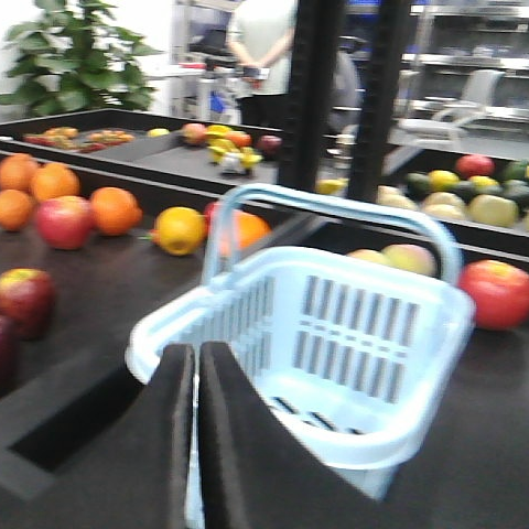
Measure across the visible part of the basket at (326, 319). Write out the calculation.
Real span ≈ 20.5 cm
Edges: (205, 259), (446, 379)
Span in the image = √((446 - 205)² + (379 - 259)²) = 269 px
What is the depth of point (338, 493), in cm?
6.6
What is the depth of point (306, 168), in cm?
100.7
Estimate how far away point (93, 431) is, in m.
0.483
